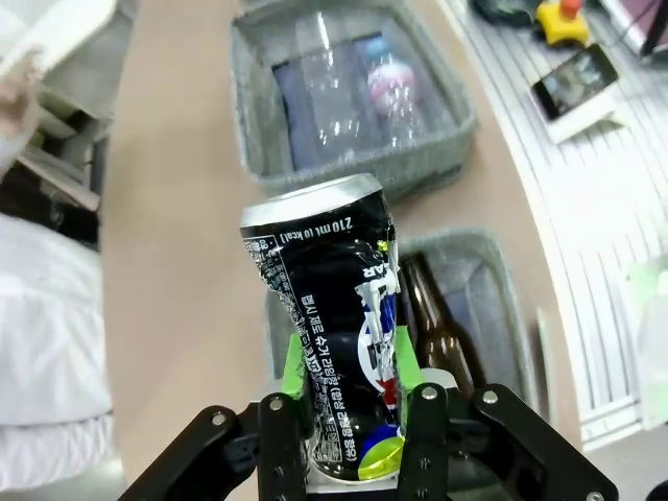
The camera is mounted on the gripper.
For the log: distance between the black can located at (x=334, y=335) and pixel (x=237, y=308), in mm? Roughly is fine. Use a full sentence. distance from the black can located at (x=334, y=335) to pixel (x=237, y=308) is roughly 343 millimeters
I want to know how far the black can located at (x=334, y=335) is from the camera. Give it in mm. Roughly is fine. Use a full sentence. The black can located at (x=334, y=335) sits 118 millimeters from the camera.
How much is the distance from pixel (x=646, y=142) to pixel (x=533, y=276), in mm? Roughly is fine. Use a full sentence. In the real scene, pixel (x=646, y=142) and pixel (x=533, y=276) are separated by 383 millimeters, point to point.
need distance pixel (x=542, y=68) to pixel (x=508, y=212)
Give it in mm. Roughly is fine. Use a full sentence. Measured in 3D, the distance from pixel (x=542, y=68) to pixel (x=508, y=212) is 362 millimeters.
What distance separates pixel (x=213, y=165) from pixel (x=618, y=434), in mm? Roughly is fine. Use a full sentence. In the real scene, pixel (x=213, y=165) and pixel (x=618, y=434) are separated by 701 millimeters, point to point.
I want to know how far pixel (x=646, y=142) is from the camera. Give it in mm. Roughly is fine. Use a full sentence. Relative to the camera, pixel (x=646, y=142) sits at a depth of 449 millimeters.
